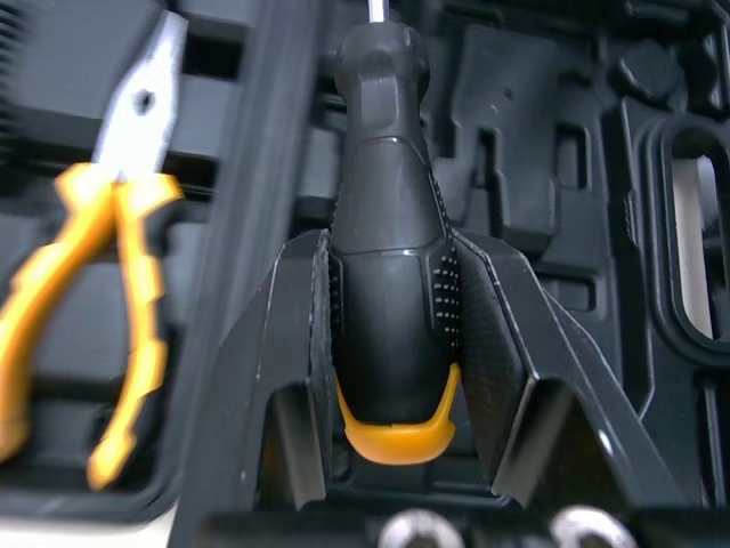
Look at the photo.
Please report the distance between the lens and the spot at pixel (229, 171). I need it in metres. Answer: 0.162 m.
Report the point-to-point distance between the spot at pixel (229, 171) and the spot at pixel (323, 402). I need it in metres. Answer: 0.121 m.
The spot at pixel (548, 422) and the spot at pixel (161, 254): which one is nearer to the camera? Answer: The spot at pixel (548, 422).
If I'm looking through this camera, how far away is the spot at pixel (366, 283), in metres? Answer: 0.079 m.
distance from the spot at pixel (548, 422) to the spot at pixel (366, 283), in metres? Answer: 0.036 m.
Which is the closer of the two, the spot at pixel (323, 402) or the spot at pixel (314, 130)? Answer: The spot at pixel (323, 402).
